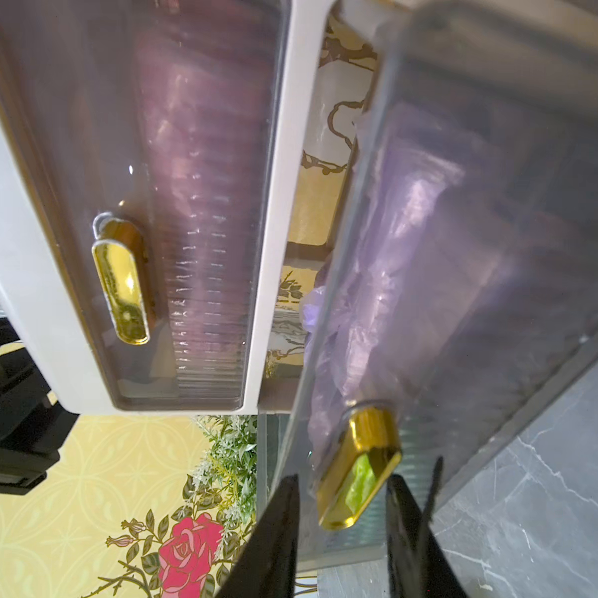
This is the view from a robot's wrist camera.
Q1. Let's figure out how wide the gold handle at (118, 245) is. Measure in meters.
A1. It's about 0.016 m across.

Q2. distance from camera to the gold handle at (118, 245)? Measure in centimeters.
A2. About 10.6 cm.

